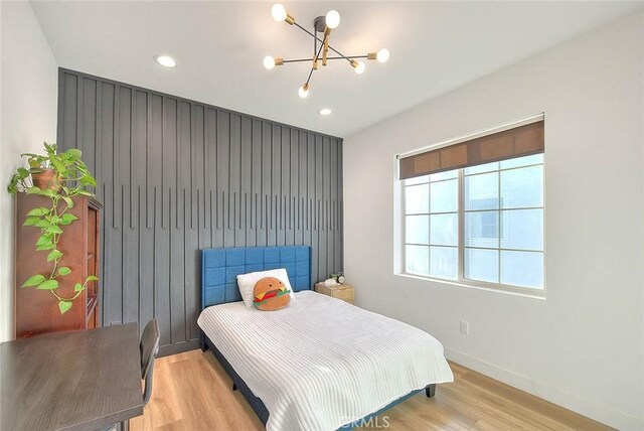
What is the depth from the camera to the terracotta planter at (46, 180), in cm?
154.3
